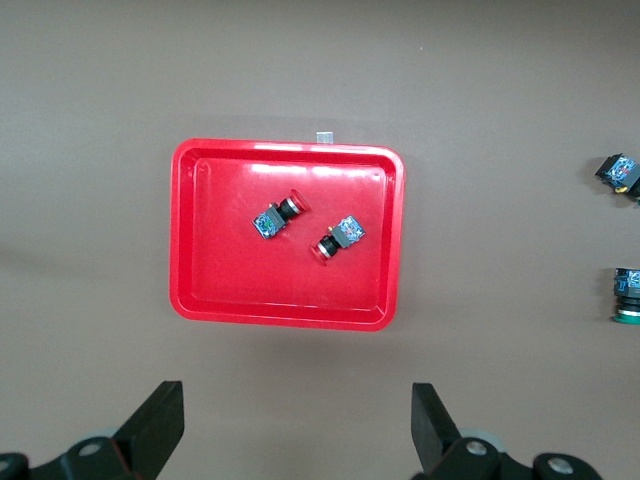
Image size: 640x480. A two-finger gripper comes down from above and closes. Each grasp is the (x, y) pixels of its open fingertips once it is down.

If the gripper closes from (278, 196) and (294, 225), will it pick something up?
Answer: Yes

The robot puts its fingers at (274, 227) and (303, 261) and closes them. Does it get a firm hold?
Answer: No

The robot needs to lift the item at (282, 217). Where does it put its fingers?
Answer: [[268, 197], [292, 229]]

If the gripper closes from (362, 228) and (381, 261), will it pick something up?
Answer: No

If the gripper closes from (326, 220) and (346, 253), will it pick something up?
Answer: Yes

